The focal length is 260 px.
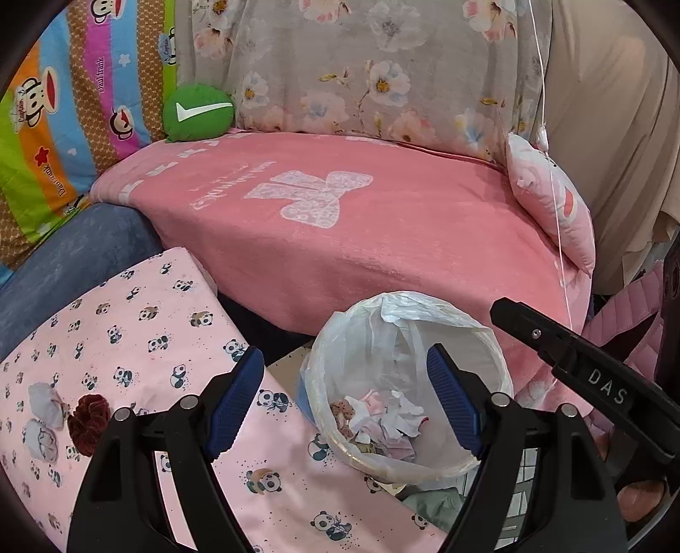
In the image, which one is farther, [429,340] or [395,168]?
[395,168]

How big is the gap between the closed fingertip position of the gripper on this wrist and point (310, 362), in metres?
0.15

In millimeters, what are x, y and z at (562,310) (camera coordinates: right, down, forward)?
(383, 56, 343)

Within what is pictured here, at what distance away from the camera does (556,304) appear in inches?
13.70

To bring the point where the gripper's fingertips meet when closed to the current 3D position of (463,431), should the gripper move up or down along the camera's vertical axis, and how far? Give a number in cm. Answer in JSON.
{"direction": "down", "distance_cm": 1.8}

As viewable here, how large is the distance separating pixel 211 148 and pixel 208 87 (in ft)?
1.49

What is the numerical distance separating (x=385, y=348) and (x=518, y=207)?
1.738ft

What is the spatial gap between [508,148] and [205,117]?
3.874 feet

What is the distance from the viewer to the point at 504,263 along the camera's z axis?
40.4 centimetres

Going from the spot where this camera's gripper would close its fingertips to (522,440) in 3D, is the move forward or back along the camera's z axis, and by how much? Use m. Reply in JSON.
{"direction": "back", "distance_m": 0.076}

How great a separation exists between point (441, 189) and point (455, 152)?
353 millimetres

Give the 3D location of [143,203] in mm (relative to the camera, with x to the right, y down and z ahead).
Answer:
(-538, -201, 522)

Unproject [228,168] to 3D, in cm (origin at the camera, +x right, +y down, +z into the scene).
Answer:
(-32.1, -30.0, 61.4)

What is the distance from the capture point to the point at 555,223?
48.6 cm

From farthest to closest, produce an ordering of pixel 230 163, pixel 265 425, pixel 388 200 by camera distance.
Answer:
pixel 230 163 > pixel 388 200 > pixel 265 425

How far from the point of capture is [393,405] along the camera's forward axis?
44.4 cm

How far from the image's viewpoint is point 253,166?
62.7 centimetres

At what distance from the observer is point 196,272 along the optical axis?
38.9 centimetres

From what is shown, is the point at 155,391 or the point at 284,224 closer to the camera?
the point at 155,391

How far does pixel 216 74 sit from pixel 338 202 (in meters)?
1.02

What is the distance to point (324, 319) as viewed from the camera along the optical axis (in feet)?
1.56

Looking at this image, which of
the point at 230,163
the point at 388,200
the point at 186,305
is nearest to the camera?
the point at 186,305

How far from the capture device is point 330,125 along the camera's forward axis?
2.938 ft

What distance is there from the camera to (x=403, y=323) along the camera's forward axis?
1.184 ft

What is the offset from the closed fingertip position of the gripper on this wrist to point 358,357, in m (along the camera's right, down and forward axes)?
(0.020, 0.088, 0.268)

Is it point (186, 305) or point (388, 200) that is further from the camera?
point (388, 200)

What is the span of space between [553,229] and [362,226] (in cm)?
51.4
